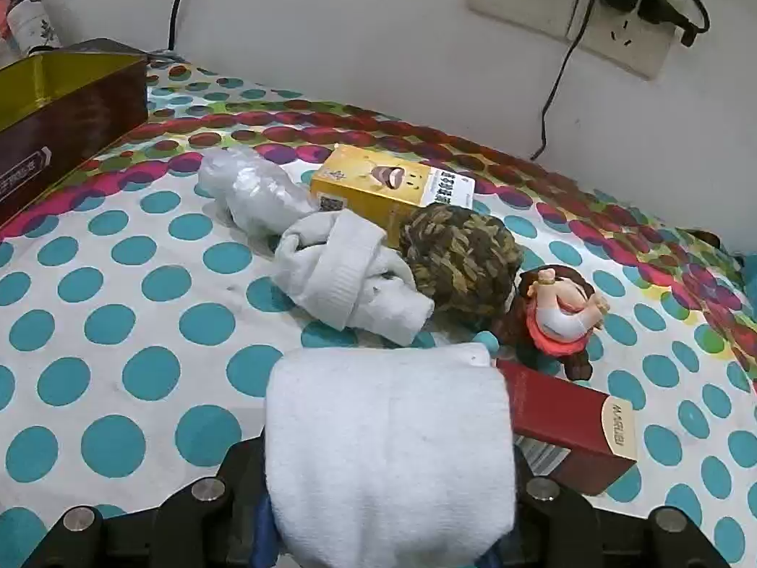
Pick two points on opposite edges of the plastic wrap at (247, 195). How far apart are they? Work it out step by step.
Actual size ≈ 3.5 cm
Edge pixels: (229, 217), (275, 164)
Size in the image = √((275 − 229)² + (217 − 164)²) = 70 px
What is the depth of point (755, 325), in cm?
25.9
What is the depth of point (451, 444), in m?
0.078
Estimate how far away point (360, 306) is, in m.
0.175
